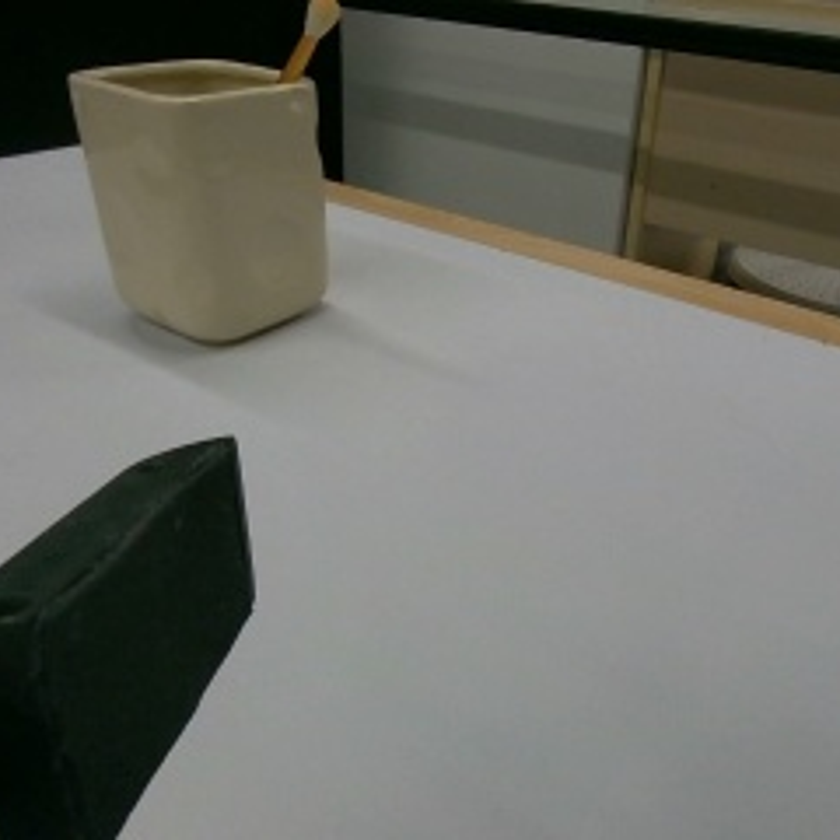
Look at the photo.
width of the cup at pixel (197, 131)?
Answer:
0.094m
